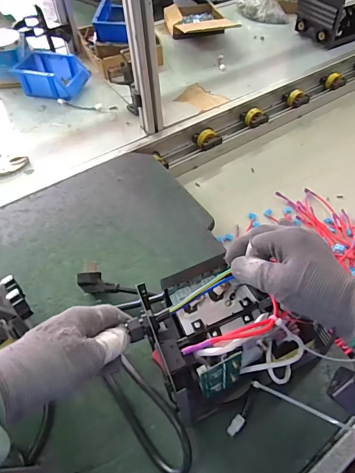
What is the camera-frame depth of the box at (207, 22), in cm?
113.9
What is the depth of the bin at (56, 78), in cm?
91.4
